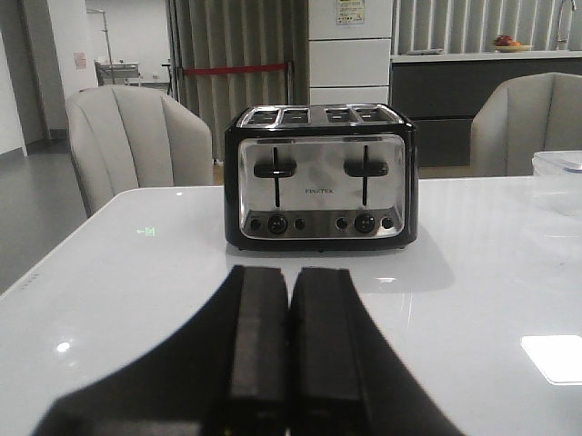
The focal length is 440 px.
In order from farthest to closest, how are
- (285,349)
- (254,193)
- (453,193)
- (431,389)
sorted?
(453,193) → (254,193) → (431,389) → (285,349)

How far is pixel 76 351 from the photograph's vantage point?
1.398 ft

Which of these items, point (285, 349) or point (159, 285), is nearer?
point (285, 349)

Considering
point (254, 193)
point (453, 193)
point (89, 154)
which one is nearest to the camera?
point (254, 193)

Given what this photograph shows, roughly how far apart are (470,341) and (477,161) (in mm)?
1383

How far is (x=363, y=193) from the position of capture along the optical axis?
1.906 feet

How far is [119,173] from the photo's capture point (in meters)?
1.452

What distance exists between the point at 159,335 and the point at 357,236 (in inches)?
10.84

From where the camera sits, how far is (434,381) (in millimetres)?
374

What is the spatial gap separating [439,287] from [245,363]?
480 millimetres

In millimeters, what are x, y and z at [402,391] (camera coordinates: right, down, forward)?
(18, 31, 72)

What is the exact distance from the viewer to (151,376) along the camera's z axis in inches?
2.73

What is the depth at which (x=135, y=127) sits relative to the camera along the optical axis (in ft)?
5.038

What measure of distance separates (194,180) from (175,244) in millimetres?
1050

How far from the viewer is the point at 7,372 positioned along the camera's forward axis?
0.401m

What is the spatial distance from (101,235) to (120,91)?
996 millimetres

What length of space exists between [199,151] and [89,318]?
1.230 m

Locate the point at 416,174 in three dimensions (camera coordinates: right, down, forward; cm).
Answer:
(16.3, -3.0, 58.4)

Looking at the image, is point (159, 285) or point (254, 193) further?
point (254, 193)

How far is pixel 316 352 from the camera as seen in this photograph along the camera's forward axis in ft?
0.267

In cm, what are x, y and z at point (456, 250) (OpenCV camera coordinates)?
(22.5, 7.2, 61.3)

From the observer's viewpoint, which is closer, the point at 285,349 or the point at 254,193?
the point at 285,349

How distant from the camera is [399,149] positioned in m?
0.559
